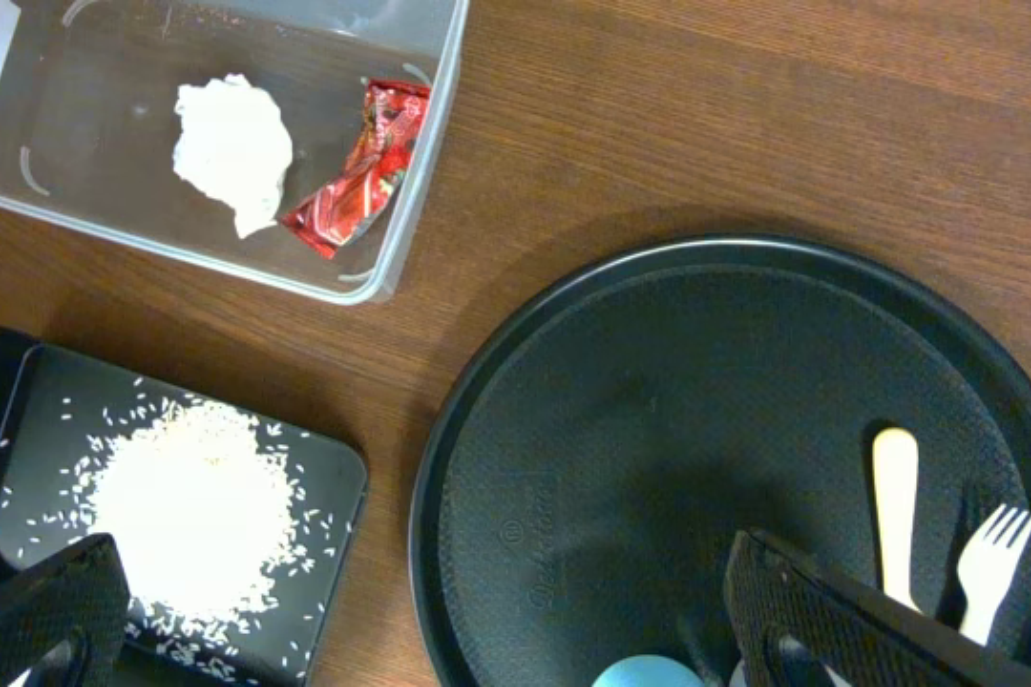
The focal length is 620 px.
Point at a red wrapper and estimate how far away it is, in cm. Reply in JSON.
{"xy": [335, 216], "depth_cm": 37.6}
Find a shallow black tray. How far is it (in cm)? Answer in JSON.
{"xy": [673, 401], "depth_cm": 37.2}
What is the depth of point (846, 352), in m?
0.362
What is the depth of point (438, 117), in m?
0.359
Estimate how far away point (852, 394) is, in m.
0.360
